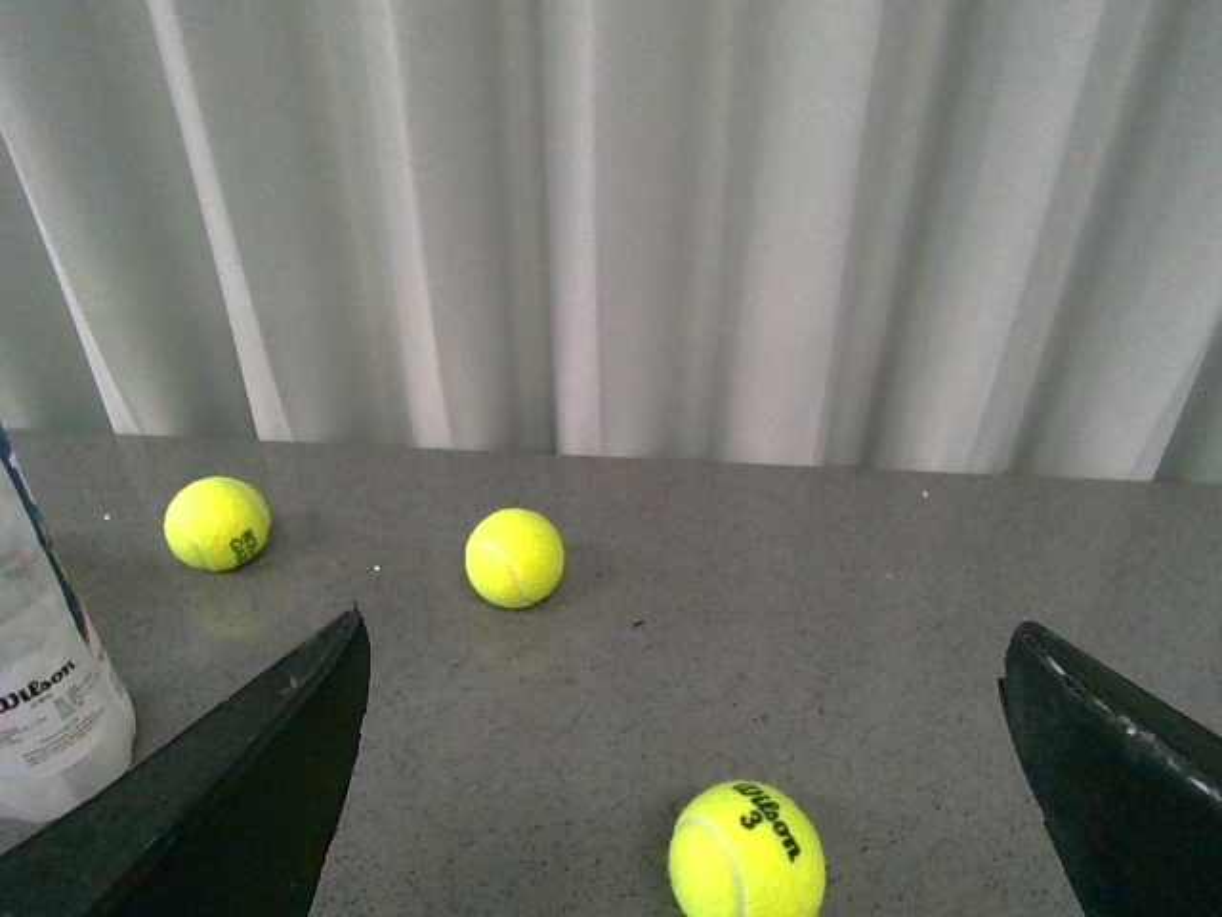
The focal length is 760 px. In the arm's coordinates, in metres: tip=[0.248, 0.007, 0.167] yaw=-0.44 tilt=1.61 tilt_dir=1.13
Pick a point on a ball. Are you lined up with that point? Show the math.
Ball: at (745, 845)
Where the gripper would land if it went straight down: below the picture
Gap right in the picture ≈ 0.041 m
Gap up in the picture ≈ 0.123 m
Picture right, in the arm's axes = (cos(yaw), sin(yaw)) = (cos(-0.44), sin(-0.44)) = (0.905, -0.426)
Picture up, in the arm's axes = (-sin(yaw), cos(yaw)) = (0.426, 0.905)
Move = gap right * picture right + gap up * picture up = 0.041 * (0.905, -0.426) + 0.123 * (0.426, 0.905) = (0.090, 0.094) m
Target = tip + move = (0.248, 0.007) + (0.090, 0.094) = (0.338, 0.101) m
Distance to move = sqrt(0.090^2 + 0.094^2) = 0.130 m
Lined up (within 0.02 m)? 0.130 >= 0.02, so no
